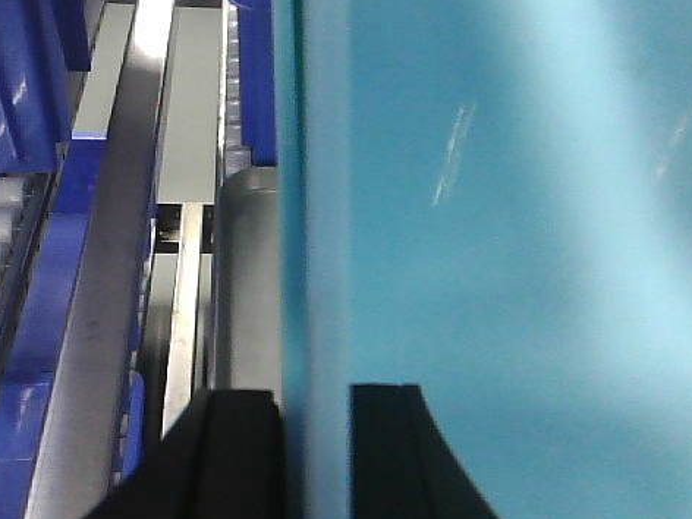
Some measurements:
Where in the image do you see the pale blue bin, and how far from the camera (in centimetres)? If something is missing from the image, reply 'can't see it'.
[544, 198], 22 cm
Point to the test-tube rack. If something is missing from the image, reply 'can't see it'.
can't see it
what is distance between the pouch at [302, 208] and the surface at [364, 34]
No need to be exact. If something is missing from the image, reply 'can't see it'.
can't see it
